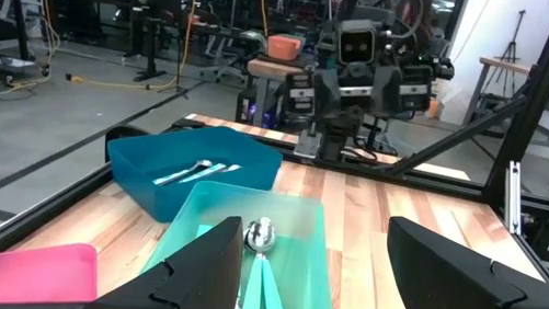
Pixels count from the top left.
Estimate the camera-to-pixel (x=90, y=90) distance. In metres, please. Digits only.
3.70
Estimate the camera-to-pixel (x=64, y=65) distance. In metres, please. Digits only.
4.41
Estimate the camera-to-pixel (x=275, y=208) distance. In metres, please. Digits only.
0.52
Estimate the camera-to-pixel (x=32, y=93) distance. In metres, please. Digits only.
3.38
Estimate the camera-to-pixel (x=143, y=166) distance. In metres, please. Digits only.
0.63
